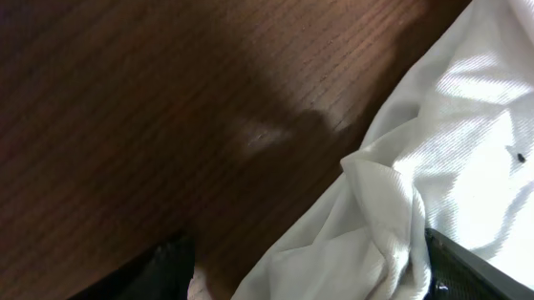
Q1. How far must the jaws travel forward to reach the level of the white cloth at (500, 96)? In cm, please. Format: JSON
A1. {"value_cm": 3.3}

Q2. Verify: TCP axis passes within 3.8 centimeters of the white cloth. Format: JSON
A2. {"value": false}

